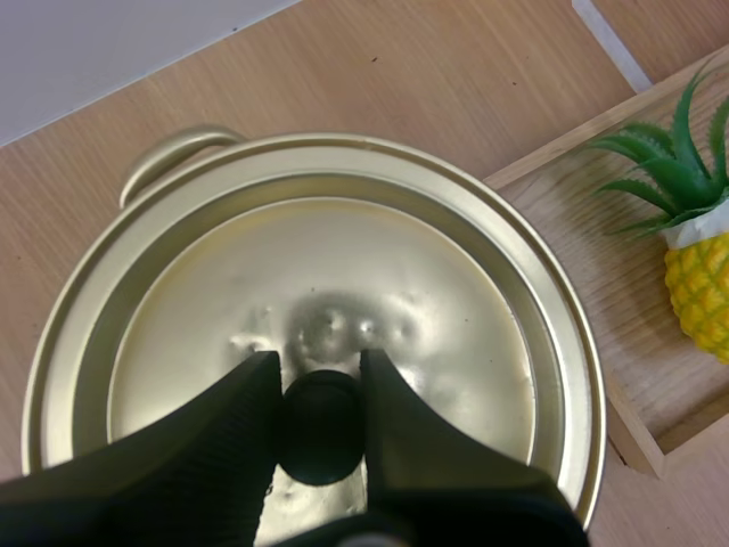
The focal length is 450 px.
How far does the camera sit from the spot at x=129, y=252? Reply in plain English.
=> Looks like 13.9 cm.
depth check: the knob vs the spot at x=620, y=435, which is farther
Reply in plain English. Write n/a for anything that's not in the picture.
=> The spot at x=620, y=435, it's more distant.
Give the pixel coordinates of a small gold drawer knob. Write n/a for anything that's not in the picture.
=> n/a
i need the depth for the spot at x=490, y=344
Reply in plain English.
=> Its depth is about 15.2 cm.
